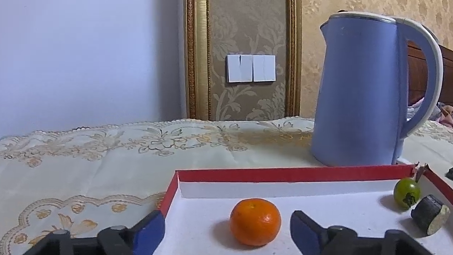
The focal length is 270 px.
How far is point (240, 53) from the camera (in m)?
0.822
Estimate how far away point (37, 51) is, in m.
0.659
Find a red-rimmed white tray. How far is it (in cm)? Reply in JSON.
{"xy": [290, 173], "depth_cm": 29.4}
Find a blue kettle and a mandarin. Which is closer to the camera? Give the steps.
Blue kettle: pixel (361, 96), depth ≈ 32.6 cm
Mandarin: pixel (255, 221), depth ≈ 21.3 cm
Depths: 21.3 < 32.6
Answer: mandarin
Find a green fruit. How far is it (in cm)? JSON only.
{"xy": [407, 189], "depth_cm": 25.0}
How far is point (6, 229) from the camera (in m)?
0.216
